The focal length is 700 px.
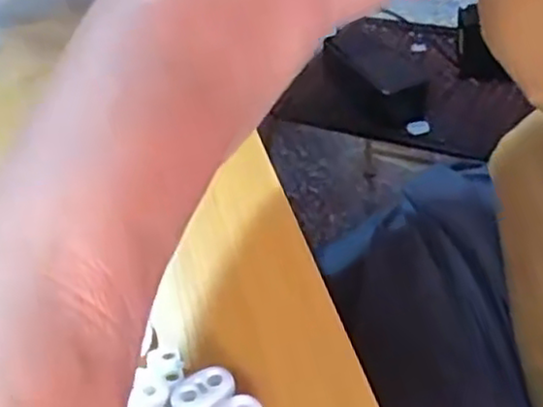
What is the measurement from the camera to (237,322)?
26.8cm

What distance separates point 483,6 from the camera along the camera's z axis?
0.250 metres

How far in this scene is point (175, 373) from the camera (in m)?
0.246

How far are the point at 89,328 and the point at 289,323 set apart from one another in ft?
0.442

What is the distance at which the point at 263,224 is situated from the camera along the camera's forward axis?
1.013ft

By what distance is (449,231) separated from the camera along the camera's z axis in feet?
1.136

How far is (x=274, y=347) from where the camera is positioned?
26.0 centimetres

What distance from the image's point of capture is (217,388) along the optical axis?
0.234m

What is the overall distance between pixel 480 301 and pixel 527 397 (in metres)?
0.043

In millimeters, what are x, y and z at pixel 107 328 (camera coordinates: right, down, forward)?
(-35, 27, 147)

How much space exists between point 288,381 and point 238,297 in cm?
4.4

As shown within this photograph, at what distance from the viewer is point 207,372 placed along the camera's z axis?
0.239 meters

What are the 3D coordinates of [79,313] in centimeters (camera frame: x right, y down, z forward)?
(-4.0, 2.3, 14.4)

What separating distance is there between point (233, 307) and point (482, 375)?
0.362 feet

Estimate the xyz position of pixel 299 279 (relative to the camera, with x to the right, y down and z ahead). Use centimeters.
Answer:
(1.1, 3.1, 28.8)

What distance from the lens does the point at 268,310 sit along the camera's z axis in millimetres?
273

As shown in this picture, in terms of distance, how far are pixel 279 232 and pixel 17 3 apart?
0.660 m
